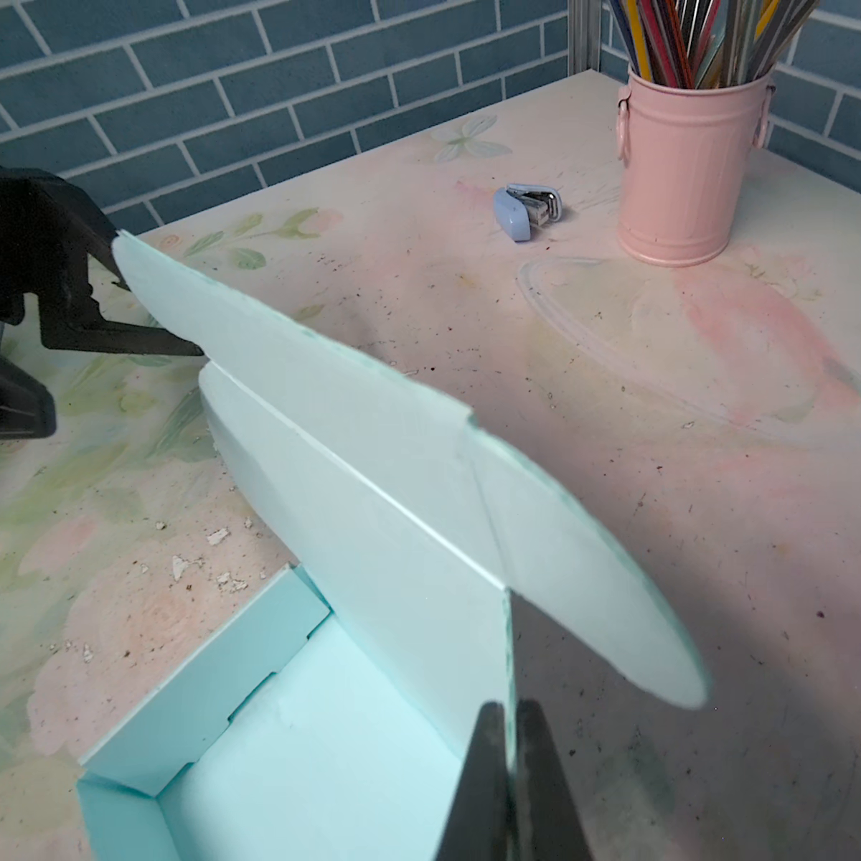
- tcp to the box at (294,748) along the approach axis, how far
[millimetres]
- 77 mm.
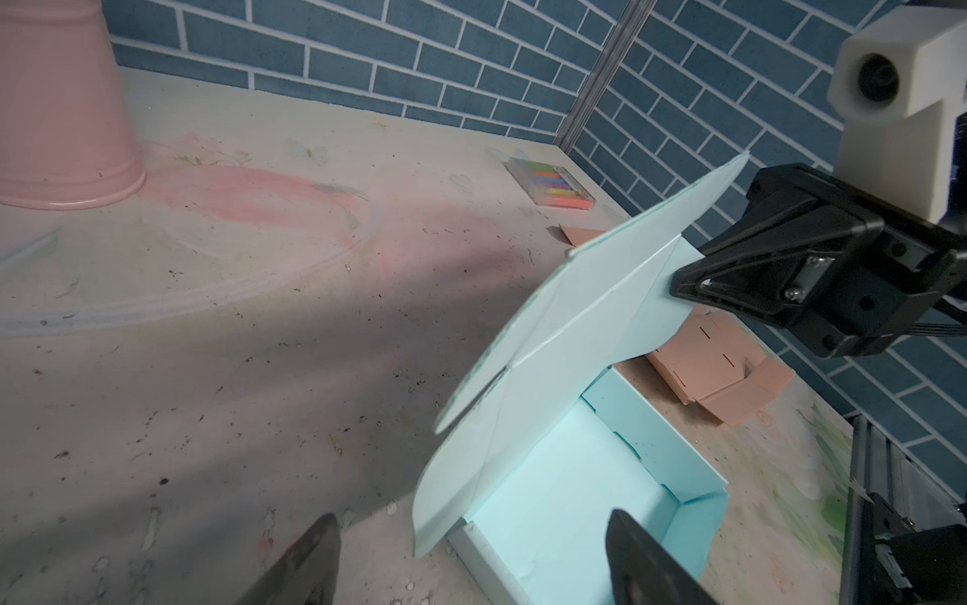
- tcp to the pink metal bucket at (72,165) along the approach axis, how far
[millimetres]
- 173 mm.
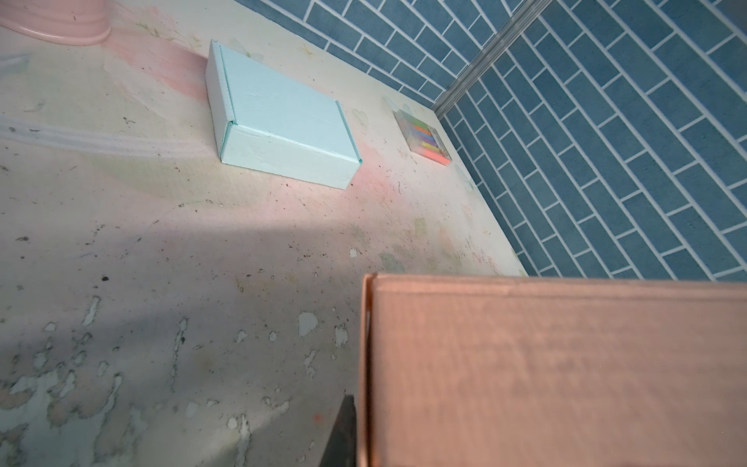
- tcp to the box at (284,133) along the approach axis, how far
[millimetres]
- 218 mm.
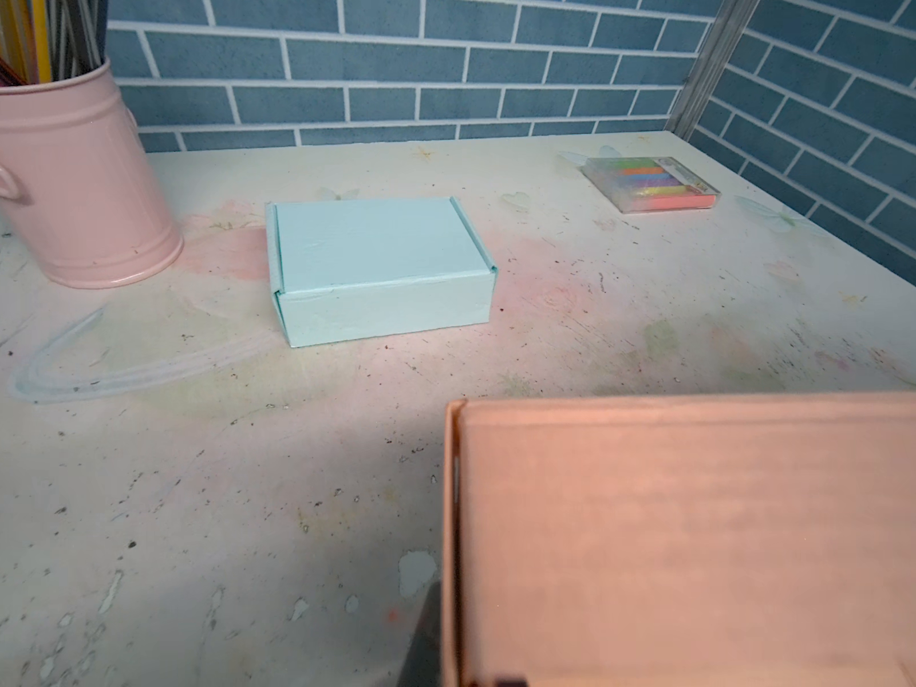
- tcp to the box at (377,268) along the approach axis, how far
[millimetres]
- 208 mm.
